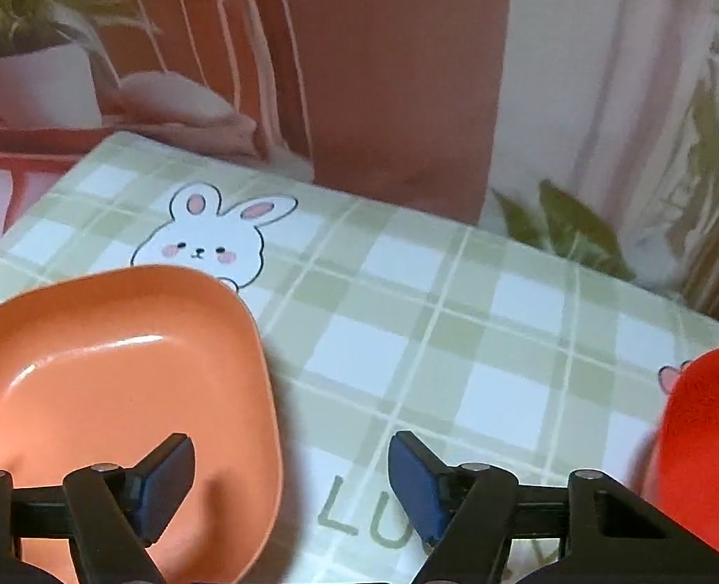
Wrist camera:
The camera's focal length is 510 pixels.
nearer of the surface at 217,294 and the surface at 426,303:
the surface at 217,294
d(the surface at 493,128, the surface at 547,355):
12.6 cm
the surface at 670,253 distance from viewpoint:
28.4 cm
